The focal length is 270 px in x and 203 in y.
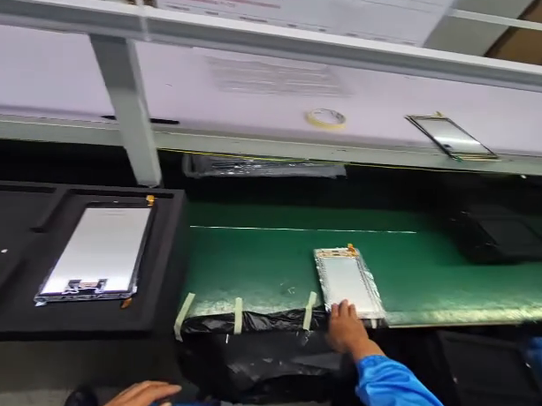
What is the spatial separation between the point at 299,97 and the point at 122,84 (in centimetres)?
50.0

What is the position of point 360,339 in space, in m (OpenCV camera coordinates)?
(0.174, 0.345, 0.601)

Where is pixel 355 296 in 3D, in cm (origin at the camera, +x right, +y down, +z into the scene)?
(22.0, 31.6, 78.6)

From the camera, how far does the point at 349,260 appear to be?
2.838 feet

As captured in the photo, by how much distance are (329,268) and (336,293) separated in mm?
83

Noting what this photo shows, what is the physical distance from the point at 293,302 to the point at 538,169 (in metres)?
0.730

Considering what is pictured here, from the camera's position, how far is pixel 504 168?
62.5 cm

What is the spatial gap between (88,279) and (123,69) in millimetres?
1501

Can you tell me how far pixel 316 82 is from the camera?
0.728 m

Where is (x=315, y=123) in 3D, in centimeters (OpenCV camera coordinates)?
(10.0, -23.8, 58.8)

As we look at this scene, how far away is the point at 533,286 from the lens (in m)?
0.968

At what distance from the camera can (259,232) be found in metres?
0.901

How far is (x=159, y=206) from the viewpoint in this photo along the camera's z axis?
52.5 cm

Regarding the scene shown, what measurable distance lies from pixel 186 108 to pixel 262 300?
665 mm

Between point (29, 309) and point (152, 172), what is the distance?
31.3 cm

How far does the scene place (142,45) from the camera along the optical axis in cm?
55.3

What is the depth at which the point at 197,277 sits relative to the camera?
2.542 feet

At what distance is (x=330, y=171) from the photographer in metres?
1.027
